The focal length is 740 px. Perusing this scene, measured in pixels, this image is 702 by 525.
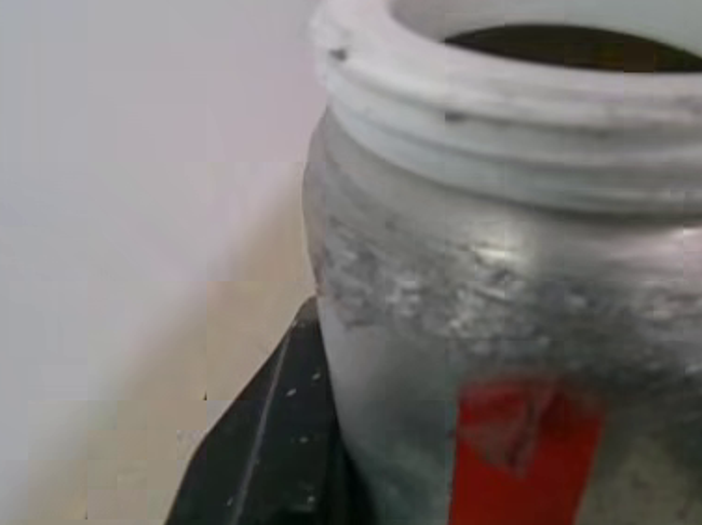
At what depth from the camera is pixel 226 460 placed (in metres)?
0.06

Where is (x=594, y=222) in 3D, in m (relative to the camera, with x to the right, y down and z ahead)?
(0.017, -0.003, 0.050)

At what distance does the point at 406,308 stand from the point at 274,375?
2.3 centimetres

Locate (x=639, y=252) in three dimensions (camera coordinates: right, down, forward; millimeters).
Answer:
(20, -1, 50)

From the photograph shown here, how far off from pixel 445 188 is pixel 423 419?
18 mm

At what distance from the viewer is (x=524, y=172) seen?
49 millimetres

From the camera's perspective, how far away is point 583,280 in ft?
0.17

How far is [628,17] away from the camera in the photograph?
0.06 meters

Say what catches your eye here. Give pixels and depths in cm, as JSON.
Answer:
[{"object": "jar", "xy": [574, 289], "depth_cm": 5.1}]

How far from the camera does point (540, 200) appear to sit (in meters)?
0.05

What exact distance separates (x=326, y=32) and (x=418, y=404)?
0.095 ft

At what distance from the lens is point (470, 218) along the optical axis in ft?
0.17

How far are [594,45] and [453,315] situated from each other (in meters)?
0.03

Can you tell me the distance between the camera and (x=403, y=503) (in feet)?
0.20

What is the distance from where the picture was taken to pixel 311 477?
0.06m
